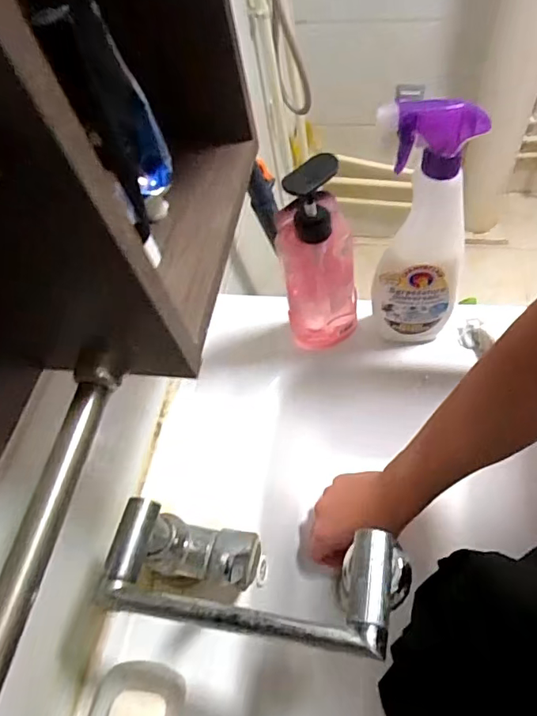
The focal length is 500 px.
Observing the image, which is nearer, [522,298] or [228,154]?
[228,154]

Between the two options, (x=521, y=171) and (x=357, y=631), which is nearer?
(x=357, y=631)

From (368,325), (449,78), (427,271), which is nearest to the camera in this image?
(427,271)

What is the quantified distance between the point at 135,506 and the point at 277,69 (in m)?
0.84

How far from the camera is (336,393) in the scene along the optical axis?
611 millimetres

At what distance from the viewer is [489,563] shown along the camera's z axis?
0.48 meters

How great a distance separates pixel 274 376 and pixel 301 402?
4.8 centimetres

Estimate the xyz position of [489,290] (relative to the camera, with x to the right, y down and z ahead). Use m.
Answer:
(0.675, -0.206, 1.433)

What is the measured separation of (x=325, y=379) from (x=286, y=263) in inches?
6.59

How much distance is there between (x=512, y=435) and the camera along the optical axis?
407 mm

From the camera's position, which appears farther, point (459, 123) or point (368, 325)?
point (368, 325)

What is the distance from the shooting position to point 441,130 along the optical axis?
13.51 inches

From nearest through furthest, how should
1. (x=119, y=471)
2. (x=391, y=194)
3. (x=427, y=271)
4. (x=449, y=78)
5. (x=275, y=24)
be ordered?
(x=427, y=271) → (x=119, y=471) → (x=275, y=24) → (x=449, y=78) → (x=391, y=194)

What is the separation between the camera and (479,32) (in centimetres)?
122.4

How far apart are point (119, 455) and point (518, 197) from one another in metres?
1.72

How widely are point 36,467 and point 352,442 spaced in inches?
14.53

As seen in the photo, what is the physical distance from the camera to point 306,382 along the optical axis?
1.994ft

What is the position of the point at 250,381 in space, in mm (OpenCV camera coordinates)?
(-19, 25, 609)

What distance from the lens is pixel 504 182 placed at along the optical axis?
1656 mm

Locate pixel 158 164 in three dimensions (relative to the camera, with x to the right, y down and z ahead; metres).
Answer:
(-0.076, -0.135, 0.341)

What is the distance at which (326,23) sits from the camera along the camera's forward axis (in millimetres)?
1105

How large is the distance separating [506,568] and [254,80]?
33.97 inches

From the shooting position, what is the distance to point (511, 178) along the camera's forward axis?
165.5 cm
